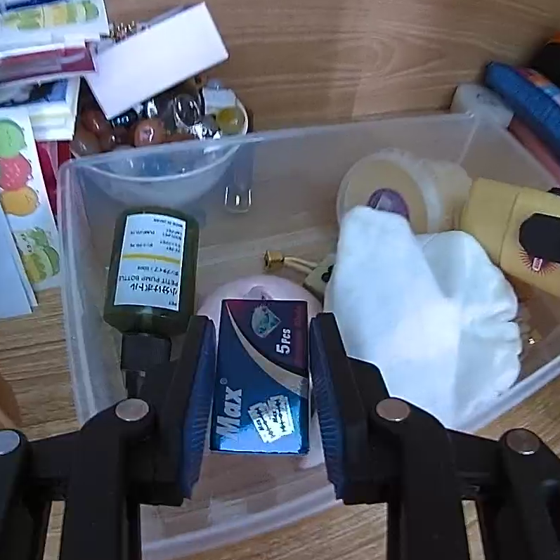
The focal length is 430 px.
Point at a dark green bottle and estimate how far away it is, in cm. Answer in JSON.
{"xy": [150, 290], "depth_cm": 17.3}
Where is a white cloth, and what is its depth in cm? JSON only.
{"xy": [419, 305], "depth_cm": 14.8}
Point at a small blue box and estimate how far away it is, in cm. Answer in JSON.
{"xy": [263, 337], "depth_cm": 11.9}
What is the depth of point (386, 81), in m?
0.363
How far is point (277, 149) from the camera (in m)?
0.214
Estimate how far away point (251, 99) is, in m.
0.326
